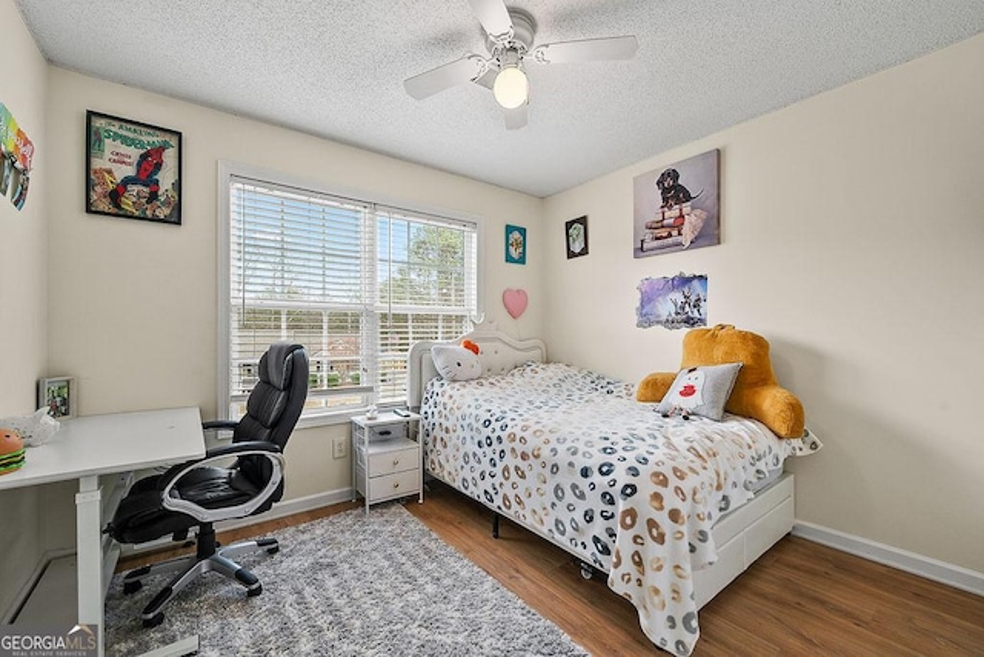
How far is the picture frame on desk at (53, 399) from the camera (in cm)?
199.9
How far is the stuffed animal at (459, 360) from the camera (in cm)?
314.6
